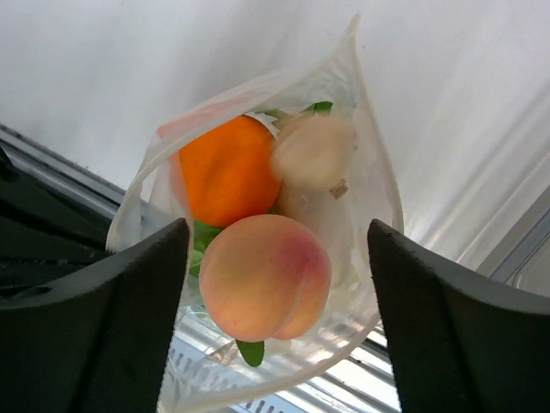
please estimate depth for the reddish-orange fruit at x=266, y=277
19.2 centimetres
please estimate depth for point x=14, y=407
6.0 centimetres
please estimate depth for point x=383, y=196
34.3 centimetres
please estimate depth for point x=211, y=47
36.4 centimetres
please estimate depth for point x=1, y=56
39.8 centimetres
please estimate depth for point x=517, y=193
33.0 centimetres
